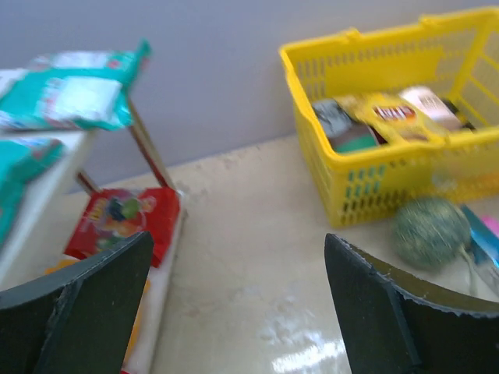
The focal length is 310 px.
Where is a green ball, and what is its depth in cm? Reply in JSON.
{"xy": [432, 230], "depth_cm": 45.8}
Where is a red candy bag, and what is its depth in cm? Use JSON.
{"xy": [117, 213], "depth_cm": 52.8}
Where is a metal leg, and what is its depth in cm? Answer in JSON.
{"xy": [139, 132], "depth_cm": 46.1}
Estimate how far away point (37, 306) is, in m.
0.069
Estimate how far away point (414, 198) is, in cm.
52.2
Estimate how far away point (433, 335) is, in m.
0.061
